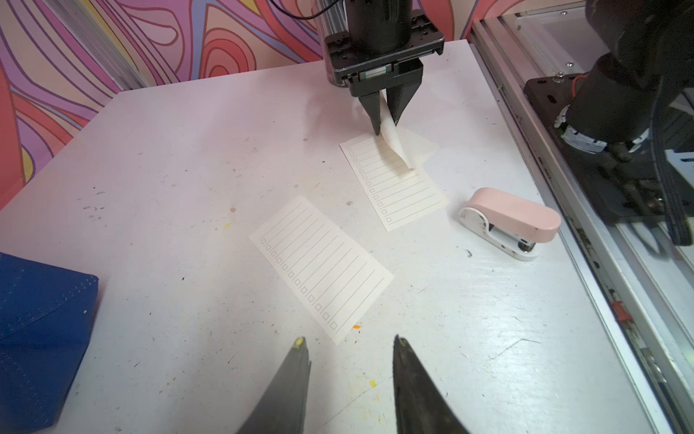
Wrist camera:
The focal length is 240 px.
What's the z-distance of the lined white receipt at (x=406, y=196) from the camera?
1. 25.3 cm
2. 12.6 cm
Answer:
1
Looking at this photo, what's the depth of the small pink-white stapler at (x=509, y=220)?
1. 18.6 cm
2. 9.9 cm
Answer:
1
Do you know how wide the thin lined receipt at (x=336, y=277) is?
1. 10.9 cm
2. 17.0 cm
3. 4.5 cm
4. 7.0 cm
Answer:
4
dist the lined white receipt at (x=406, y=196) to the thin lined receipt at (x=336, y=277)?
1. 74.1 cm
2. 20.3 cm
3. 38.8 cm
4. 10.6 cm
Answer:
4
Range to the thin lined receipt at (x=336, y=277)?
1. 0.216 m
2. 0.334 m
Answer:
1
